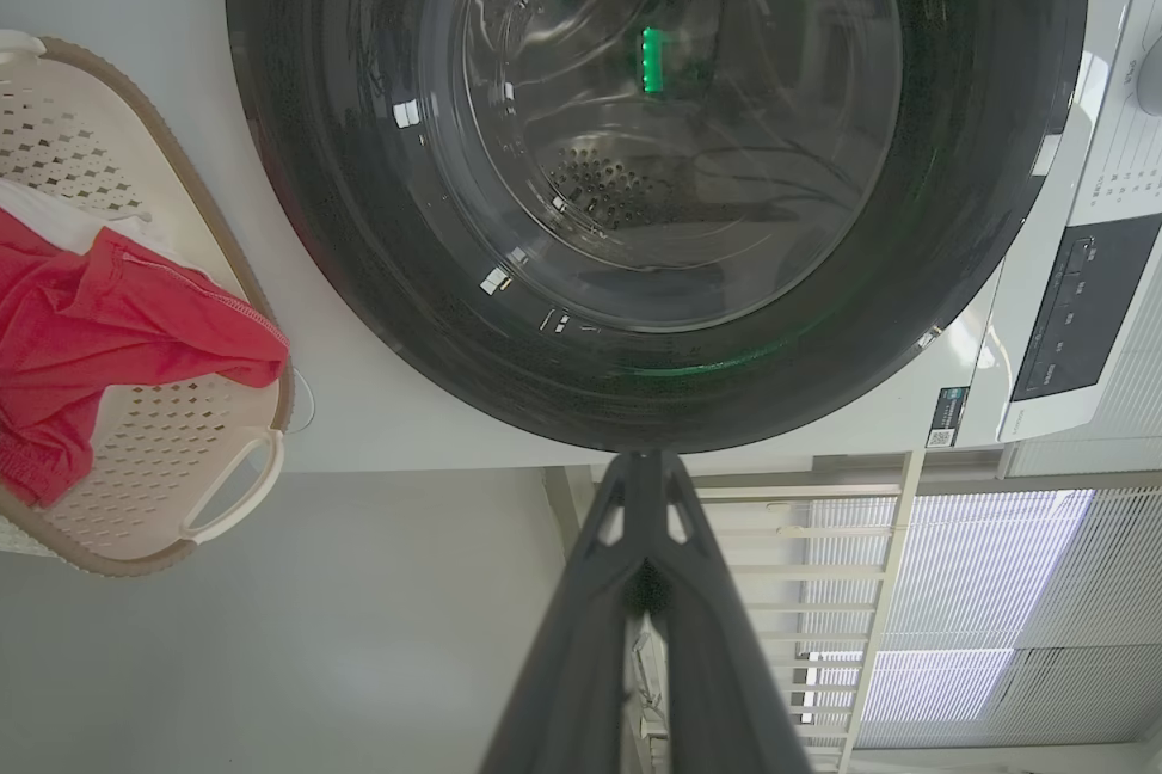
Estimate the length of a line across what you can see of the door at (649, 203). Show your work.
Actual size ≈ 45.6 cm
Opposite edges: (281, 203), (1030, 203)
Size in the image = 1030 − 281 = 749 px
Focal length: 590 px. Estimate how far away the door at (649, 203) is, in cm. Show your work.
Distance = focal length × actual size ÷ size in the image = 590 × 45.6 ÷ 749 = 35.9 cm
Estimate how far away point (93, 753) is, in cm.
41.4
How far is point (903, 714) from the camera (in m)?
2.256
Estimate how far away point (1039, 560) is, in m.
1.779
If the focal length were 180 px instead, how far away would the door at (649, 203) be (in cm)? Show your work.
Distance = focal length × actual size ÷ size in the image = 180 × 45.6 ÷ 749 = 11.0 cm
